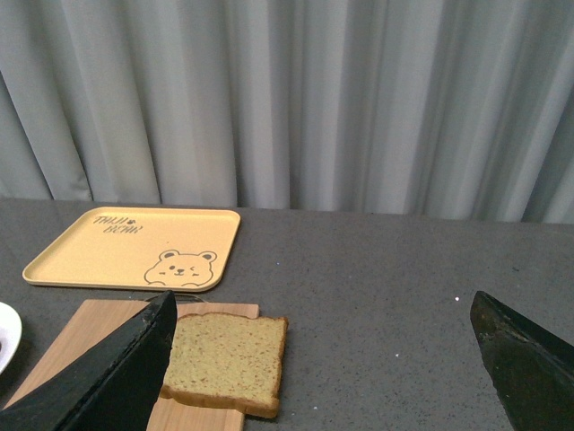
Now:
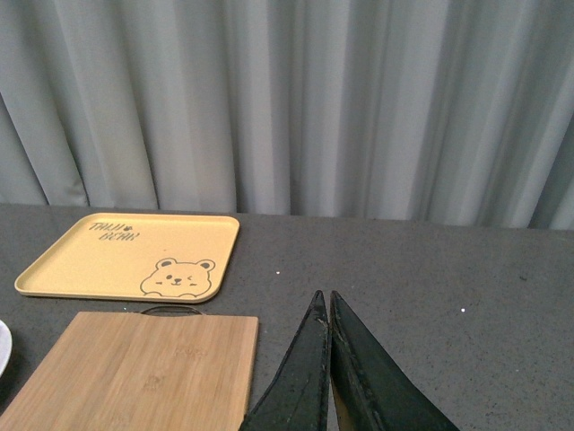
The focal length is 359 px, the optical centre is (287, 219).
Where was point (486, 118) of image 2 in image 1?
[480, 114]
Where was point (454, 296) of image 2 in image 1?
[448, 286]
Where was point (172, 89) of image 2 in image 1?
[175, 85]
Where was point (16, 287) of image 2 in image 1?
[24, 277]
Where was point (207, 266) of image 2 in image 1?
[209, 257]
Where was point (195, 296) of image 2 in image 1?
[197, 286]
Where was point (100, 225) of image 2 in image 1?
[103, 219]
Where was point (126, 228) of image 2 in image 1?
[129, 221]
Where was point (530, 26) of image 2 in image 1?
[522, 24]
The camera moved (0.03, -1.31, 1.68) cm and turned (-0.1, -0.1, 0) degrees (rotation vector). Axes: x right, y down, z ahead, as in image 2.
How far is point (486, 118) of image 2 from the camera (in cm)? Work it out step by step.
Match in image 1: (480, 114)
Lens distortion: small
Corrected for the turn = (480, 114) rotated by (0.1, 0.1, 0) degrees = (481, 113)
Parallax in x = 481 - 486 = -5 px, too small to triangulate
Depth ≈ 59.8 cm
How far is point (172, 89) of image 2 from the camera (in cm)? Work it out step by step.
Match in image 1: (175, 85)
Lens distortion: small
Corrected for the turn = (175, 85) rotated by (0.1, 0.1, 0) degrees = (176, 84)
Parallax in y = 84 - 89 = -5 px, too small to triangulate
Depth ≈ 60.3 cm
